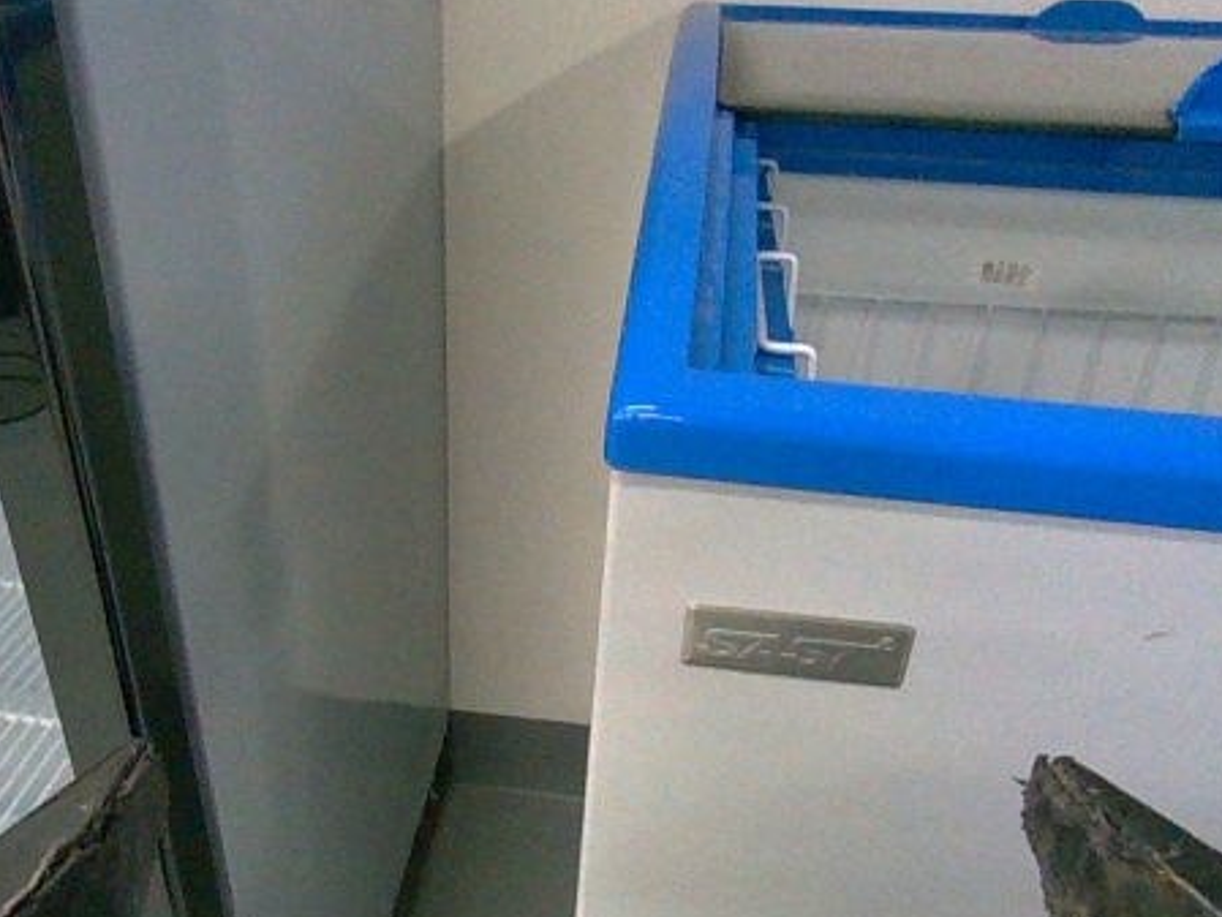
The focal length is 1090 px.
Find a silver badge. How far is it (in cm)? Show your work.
Position in the image: (796, 648)
Edge pixels: (685, 635), (907, 658)
Size in the image = sqrt((907 - 685)^2 + (658 - 635)^2) = 223 px
True size: about 6.7 cm
Distance = focal length * true size / size in the image = 1090 * 6.7 / 223 = 32.7 cm
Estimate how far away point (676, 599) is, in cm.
33.2
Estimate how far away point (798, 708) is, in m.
0.35
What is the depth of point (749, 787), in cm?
36.7
